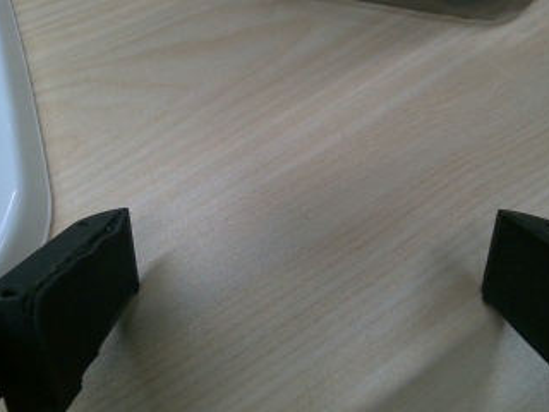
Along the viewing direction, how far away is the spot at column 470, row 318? 9.8 cm
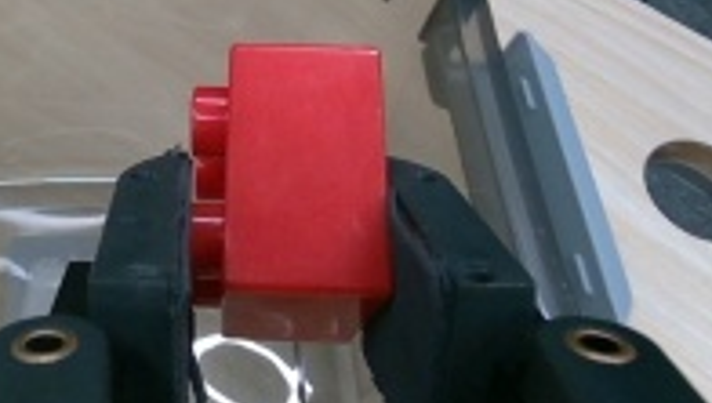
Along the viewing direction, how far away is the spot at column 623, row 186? 35.8 cm
